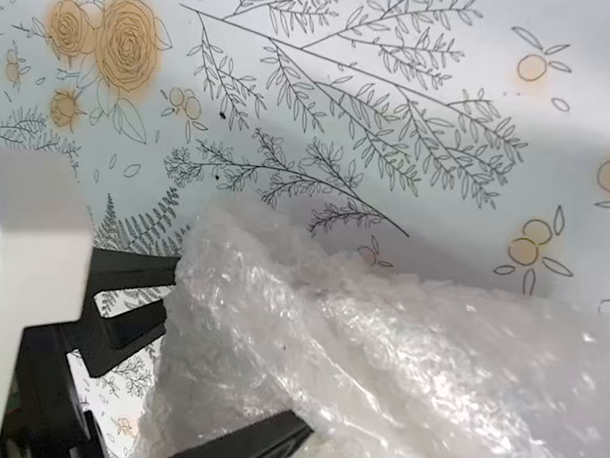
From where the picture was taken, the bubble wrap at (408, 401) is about 163 millimetres away.
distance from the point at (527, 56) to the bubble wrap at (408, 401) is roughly 111 millimetres
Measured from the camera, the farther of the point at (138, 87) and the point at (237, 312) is the point at (138, 87).
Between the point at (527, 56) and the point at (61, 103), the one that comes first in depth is the point at (527, 56).
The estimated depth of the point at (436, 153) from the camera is 201 millimetres.
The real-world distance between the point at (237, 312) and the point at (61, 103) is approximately 175 millimetres.
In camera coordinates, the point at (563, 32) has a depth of 178 millimetres.
